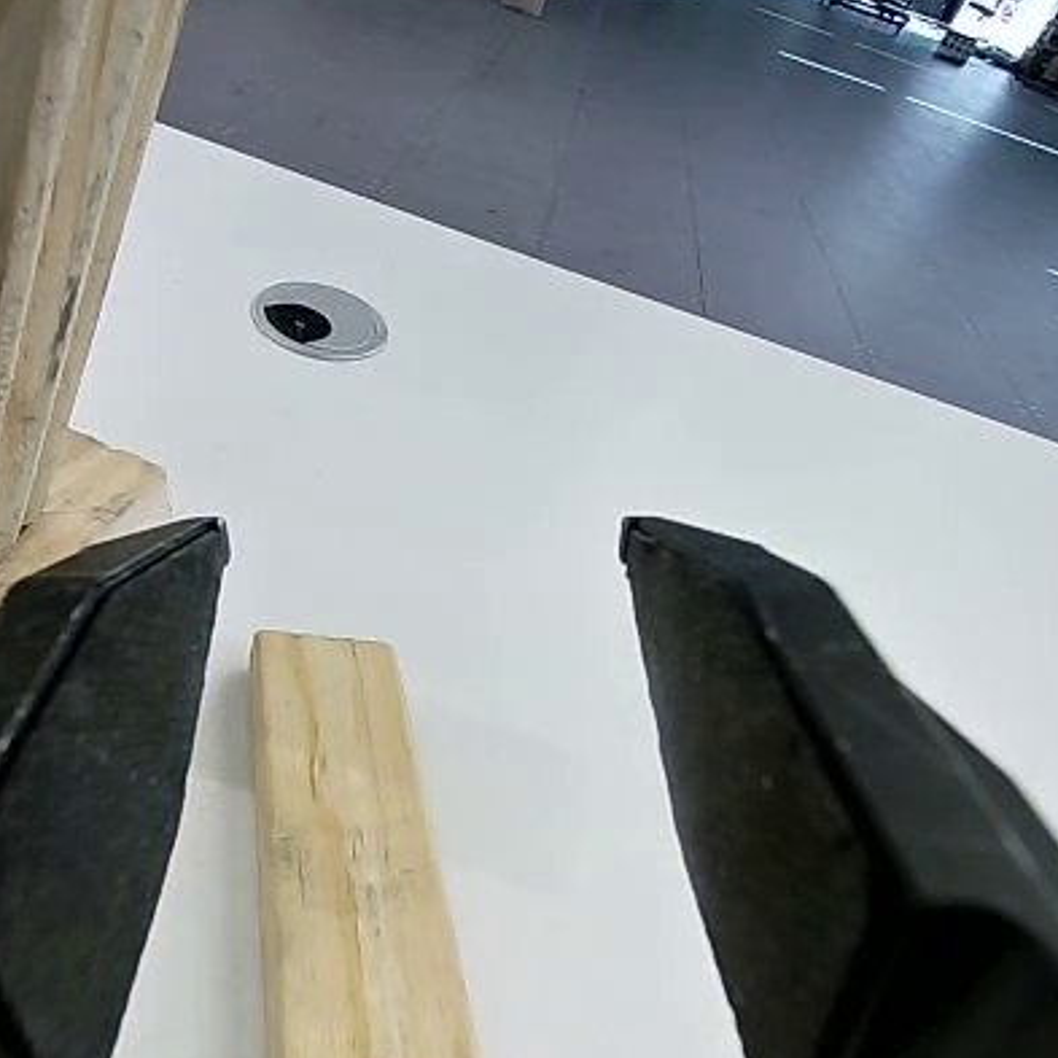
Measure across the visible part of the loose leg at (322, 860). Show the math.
True size ≈ 3.5 cm
Endpoints: (259, 863), (434, 856)
Size in the image = √((434 − 259)² + (863 − 856)²) = 175 px
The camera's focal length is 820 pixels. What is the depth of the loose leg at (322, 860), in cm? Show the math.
Distance from the camera = focal length × true size / size in the image = 820 × 3.5 / 175 = 16.4 cm
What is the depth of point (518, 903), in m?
0.191
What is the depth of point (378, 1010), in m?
0.146
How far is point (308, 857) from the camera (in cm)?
16.4
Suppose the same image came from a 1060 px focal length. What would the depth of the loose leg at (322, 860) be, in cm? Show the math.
Distance from the camera = focal length × true size / size in the image = 1060 × 3.5 / 175 = 21.2 cm
